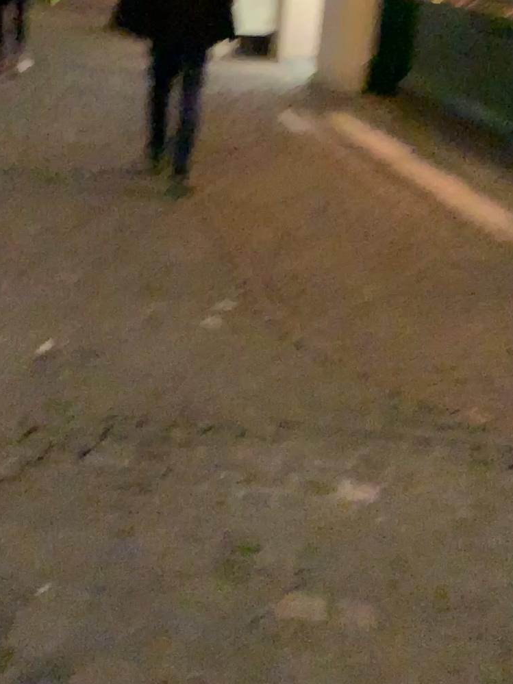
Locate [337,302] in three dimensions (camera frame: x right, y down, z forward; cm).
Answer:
(29, -14, 390)

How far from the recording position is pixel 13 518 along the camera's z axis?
91.9 inches

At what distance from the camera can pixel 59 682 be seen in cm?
185

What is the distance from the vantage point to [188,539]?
2.33m

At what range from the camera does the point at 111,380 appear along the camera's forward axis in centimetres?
308

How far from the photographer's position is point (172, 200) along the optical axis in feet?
16.4

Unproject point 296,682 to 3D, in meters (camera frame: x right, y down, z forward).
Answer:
(0.07, 0.61, 1.92)

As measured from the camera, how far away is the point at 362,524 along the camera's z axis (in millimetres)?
2477

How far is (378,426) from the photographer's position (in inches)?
117

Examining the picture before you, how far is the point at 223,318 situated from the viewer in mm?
3648

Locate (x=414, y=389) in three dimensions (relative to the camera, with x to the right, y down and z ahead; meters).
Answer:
(0.47, 0.14, 3.24)

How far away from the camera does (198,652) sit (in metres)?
1.97
